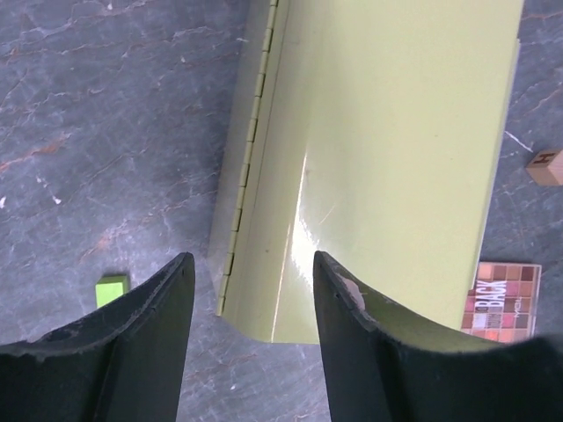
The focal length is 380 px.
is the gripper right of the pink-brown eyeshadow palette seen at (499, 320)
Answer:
No
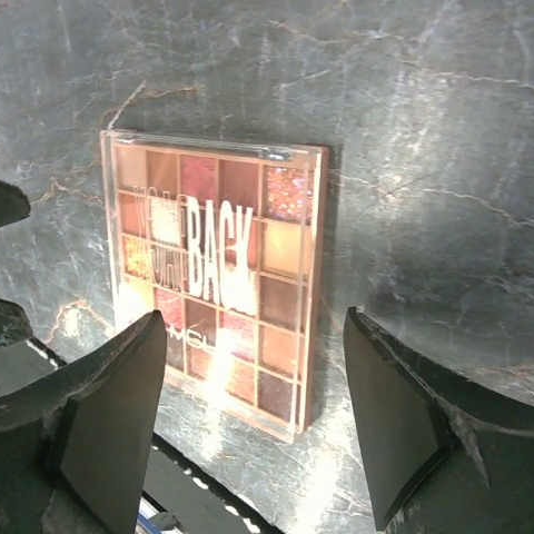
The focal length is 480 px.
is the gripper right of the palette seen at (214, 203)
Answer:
Yes
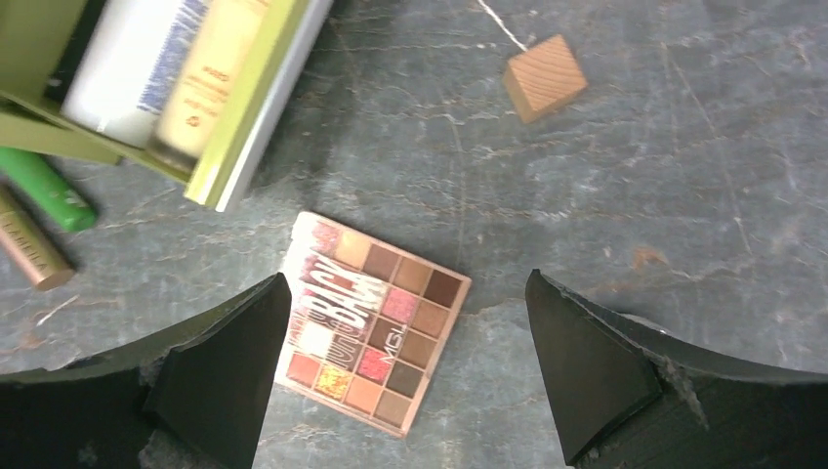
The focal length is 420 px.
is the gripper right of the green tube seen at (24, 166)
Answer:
Yes
